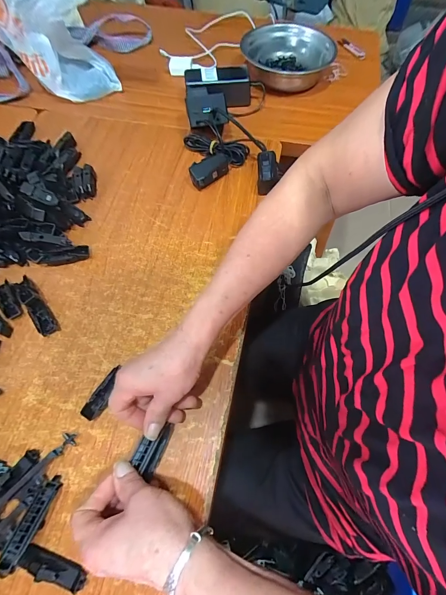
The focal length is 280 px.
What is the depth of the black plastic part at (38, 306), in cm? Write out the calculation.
Edge pixels: (21, 281), (53, 334)
True size ≈ 8.5 cm
Apparent size = sqrt((53 - 21)^2 + (334 - 281)^2) = 62 px
Distance = focal length * true size / apparent size = 280 * 8.5 / 62 = 38.4 cm
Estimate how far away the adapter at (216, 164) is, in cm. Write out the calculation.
Edge pixels: (185, 146), (248, 146)
True size ≈ 11.2 cm
Apparent size = 248 - 185 = 63 px
Distance = focal length * true size / apparent size = 280 * 11.2 / 63 = 49.8 cm
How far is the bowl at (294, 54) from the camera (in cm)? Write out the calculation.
Edge pixels: (241, 52), (337, 52)
True size ≈ 20.7 cm
Apparent size = 337 - 241 = 96 px
Distance = focal length * true size / apparent size = 280 * 20.7 / 96 = 60.4 cm
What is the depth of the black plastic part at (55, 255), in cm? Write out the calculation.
Edge pixels: (28, 258), (90, 254)
True size ≈ 9.4 cm
Apparent size = sqrt((90 - 28)^2 + (258 - 254)^2) = 62 px
Distance = focal length * true size / apparent size = 280 * 9.4 / 62 = 42.5 cm
